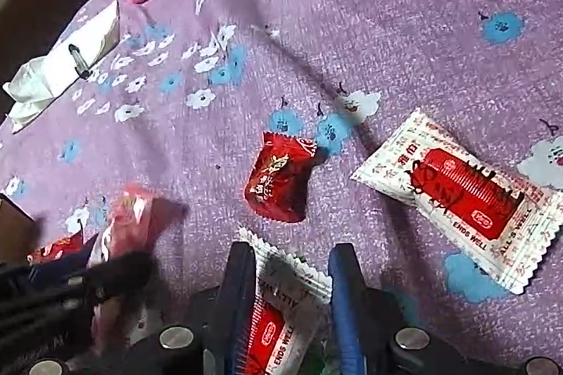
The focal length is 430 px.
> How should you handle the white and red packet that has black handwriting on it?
Grip it gently across its narrow width so the wrapper doesn't tear or get crushed.
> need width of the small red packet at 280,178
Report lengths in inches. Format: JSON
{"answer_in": 1.0}
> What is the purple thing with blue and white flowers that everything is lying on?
A floral cloth
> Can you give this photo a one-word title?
Wrappers
